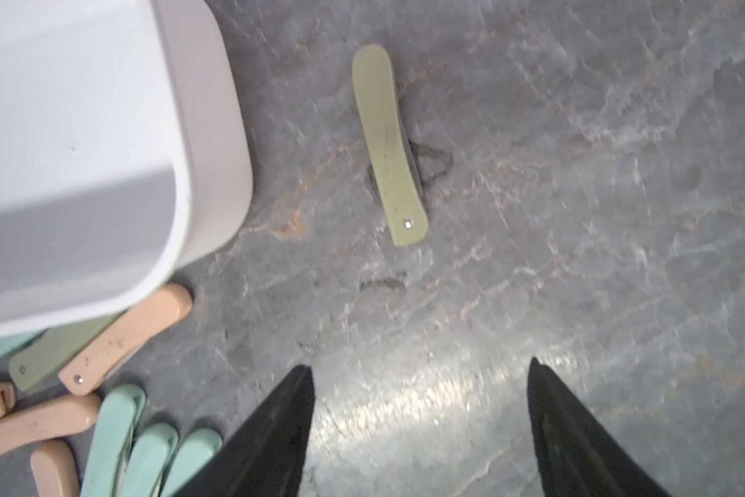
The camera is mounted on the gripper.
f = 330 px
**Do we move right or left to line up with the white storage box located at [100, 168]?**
Left.

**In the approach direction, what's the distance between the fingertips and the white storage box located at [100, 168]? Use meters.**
0.122 meters.

